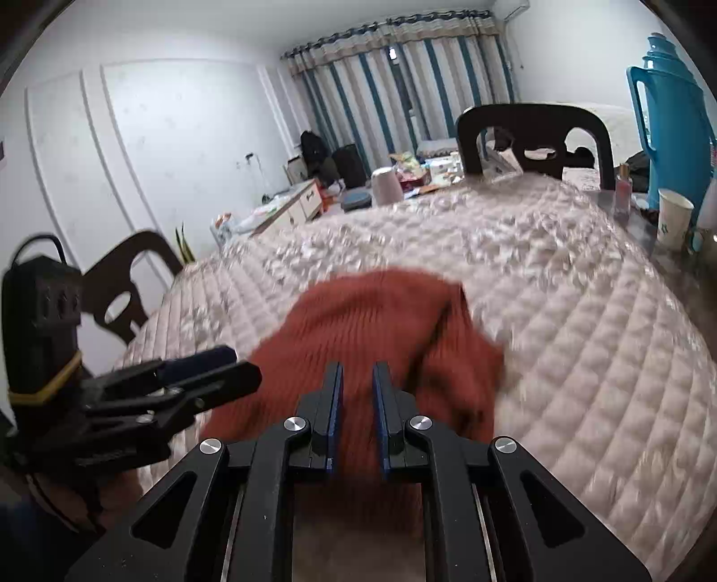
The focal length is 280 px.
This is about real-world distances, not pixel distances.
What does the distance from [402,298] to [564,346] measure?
0.14m

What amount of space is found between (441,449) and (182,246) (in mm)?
1950

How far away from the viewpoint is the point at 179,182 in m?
1.56

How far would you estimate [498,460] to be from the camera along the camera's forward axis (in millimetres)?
61

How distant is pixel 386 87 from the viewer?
3.06 meters

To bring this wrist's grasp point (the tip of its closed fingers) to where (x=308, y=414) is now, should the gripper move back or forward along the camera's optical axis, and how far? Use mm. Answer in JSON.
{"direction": "back", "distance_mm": 44}

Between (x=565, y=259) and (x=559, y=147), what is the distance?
39.2 centimetres

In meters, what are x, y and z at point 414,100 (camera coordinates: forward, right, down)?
(3.123, 0.820, -2.850)

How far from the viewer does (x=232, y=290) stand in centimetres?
43.6

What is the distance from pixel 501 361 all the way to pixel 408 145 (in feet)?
13.71

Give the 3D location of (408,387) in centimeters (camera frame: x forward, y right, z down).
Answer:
(13.4, 2.6, 4.4)

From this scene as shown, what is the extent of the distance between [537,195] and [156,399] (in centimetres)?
54.9

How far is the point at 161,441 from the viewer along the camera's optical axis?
3.07 inches

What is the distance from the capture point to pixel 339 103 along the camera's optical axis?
332.0 cm

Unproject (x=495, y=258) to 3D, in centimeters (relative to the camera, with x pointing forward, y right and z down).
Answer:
(29.3, 16.2, -4.9)

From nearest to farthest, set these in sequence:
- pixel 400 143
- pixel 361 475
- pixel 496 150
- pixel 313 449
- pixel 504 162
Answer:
pixel 313 449 → pixel 361 475 → pixel 504 162 → pixel 496 150 → pixel 400 143

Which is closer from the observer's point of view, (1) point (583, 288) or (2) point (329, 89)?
(1) point (583, 288)

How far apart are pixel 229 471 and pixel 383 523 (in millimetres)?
77

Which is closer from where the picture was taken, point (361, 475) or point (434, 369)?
point (361, 475)

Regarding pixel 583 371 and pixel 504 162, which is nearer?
pixel 583 371

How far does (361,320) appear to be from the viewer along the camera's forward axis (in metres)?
0.16

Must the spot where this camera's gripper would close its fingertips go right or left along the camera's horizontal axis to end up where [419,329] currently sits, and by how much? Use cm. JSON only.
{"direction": "right", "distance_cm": 3.4}

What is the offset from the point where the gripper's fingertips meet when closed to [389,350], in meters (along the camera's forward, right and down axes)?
(0.010, 0.016, -0.011)

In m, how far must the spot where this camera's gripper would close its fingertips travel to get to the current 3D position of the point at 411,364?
0.03

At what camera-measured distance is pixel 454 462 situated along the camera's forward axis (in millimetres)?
62

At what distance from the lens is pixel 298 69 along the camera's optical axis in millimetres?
2981

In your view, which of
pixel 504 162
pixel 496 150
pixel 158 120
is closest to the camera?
pixel 158 120
